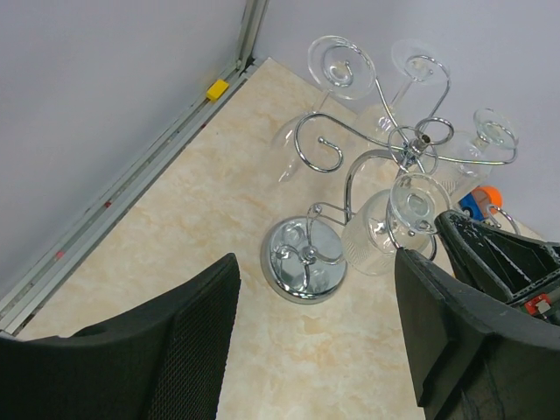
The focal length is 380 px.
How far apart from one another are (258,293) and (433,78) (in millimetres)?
384

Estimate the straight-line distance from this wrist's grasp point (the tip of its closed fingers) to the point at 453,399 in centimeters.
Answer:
7.4

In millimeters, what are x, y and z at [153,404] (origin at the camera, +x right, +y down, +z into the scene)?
(-24, 37, 74)

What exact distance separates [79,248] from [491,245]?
0.530 metres

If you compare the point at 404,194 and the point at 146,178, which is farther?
the point at 146,178

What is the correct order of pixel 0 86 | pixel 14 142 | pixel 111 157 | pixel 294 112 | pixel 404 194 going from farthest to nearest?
pixel 294 112 > pixel 111 157 > pixel 14 142 > pixel 0 86 > pixel 404 194

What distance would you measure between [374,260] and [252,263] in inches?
11.60

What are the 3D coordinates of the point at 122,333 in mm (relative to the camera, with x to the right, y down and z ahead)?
(-30, 23, 75)

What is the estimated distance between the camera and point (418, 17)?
2.010ft

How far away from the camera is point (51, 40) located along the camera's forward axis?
35.1 centimetres

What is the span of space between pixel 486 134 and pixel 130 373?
1.302 ft

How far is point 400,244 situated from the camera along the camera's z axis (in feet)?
0.981

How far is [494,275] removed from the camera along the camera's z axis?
25.0 centimetres

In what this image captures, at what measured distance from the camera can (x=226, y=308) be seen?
0.419ft

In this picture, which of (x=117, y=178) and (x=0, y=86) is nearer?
(x=0, y=86)

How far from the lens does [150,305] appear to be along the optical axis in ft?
0.319

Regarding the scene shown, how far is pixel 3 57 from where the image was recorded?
320 millimetres

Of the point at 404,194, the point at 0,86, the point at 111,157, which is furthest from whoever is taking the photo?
the point at 111,157

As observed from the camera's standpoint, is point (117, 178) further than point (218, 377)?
Yes

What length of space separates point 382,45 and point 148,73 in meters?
0.412

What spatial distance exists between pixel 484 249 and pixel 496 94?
1.646ft

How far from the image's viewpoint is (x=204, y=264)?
1.900ft

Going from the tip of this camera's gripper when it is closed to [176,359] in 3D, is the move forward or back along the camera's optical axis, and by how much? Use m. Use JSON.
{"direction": "back", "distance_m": 0.063}

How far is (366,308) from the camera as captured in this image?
0.619 meters

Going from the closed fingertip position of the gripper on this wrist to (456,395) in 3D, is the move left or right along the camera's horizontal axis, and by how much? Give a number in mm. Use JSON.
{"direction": "right", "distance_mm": 23}

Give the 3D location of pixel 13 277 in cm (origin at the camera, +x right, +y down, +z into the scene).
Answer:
(-34.7, 8.9, 53.2)

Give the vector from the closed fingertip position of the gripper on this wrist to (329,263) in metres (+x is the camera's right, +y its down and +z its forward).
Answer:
(0.065, 0.069, 0.469)
